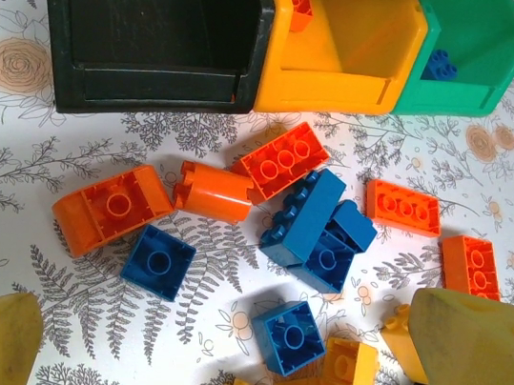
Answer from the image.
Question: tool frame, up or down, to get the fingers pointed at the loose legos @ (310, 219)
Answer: down

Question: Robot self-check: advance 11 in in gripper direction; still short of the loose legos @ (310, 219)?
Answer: no

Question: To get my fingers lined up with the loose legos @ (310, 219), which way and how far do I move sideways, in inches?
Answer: 2.2 in right

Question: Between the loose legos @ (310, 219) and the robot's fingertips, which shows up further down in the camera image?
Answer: the robot's fingertips

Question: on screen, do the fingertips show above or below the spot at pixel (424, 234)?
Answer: below

